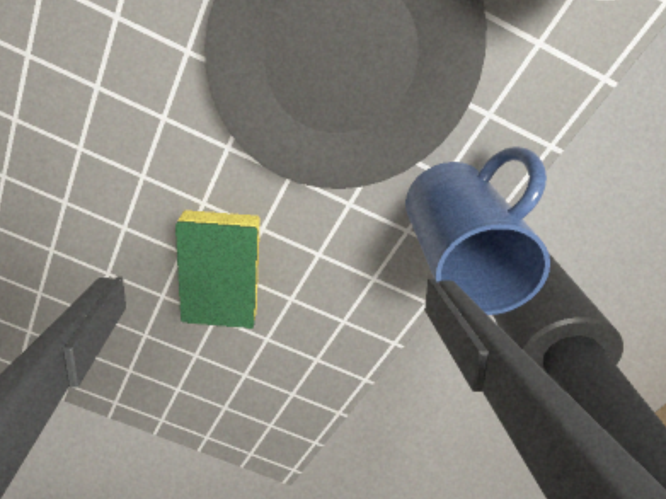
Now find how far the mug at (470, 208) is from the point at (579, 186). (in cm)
90.4 centimetres

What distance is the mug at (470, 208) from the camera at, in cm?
32.0 centimetres

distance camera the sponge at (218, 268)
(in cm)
40.4 centimetres

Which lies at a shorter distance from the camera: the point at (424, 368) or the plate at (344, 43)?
the plate at (344, 43)

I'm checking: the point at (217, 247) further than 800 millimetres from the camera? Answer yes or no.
no

